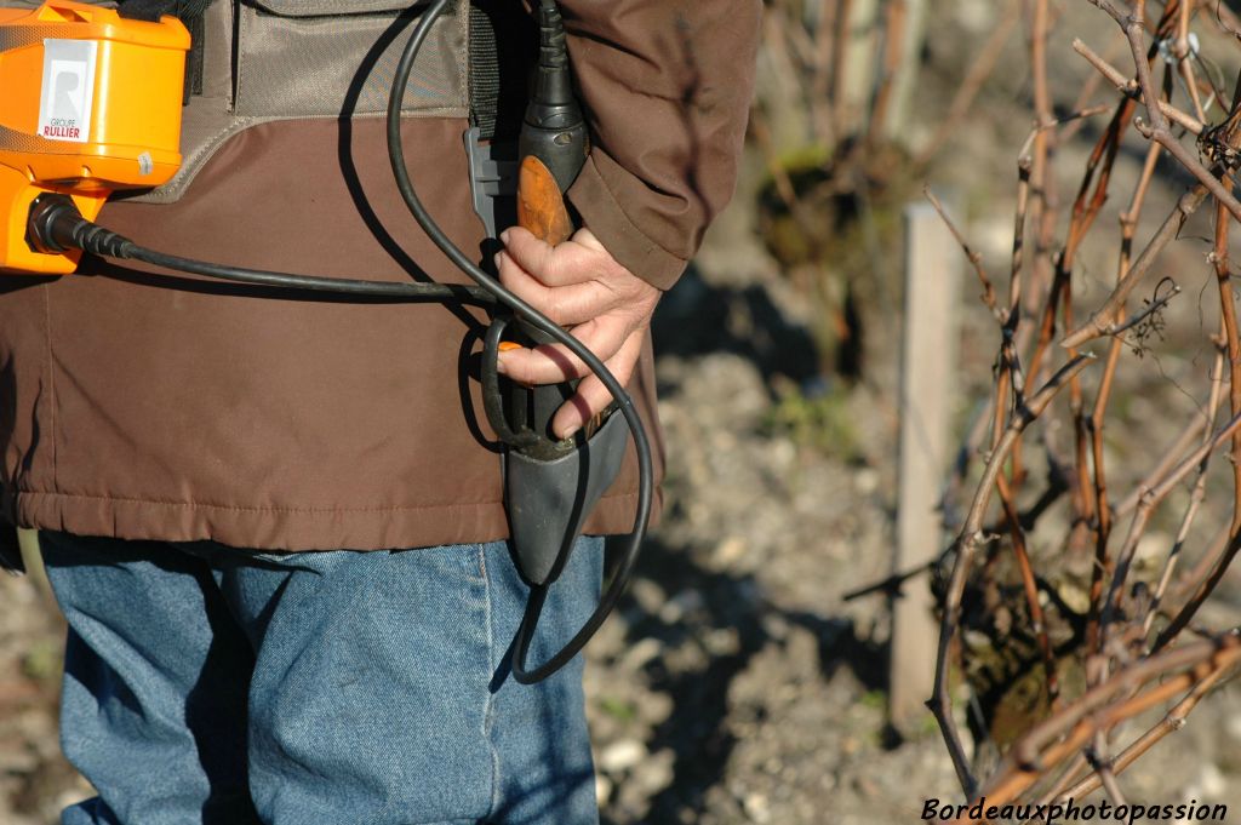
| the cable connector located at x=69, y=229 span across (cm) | 4 |
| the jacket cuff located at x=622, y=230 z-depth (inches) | 52 |
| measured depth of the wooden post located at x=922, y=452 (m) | 2.13 |
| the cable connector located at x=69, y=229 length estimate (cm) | 8 |
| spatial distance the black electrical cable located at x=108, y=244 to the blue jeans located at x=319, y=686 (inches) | 14 |
